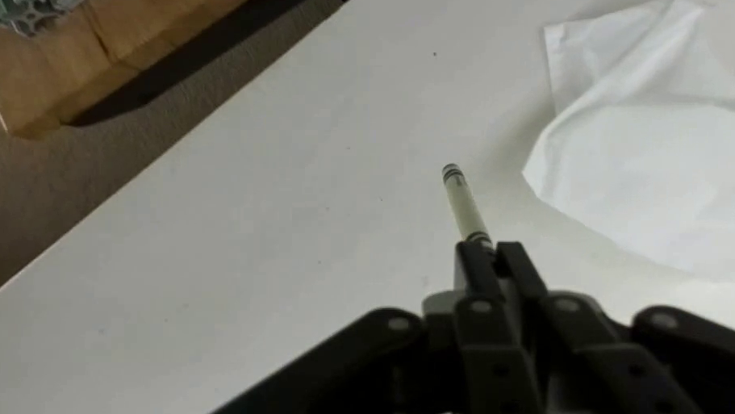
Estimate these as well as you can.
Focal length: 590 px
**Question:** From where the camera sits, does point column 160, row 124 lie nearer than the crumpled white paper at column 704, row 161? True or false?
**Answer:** false

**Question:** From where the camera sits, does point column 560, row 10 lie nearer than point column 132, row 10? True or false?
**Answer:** true

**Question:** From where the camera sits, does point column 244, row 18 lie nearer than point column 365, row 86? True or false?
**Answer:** false

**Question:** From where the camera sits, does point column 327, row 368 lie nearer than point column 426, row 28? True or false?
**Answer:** true

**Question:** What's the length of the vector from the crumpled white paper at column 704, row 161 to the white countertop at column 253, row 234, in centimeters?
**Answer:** The distance is about 24.0 cm.

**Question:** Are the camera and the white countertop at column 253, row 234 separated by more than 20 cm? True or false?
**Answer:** true

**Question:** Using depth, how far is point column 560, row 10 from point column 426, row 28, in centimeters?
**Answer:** I'd say 7.3 cm.

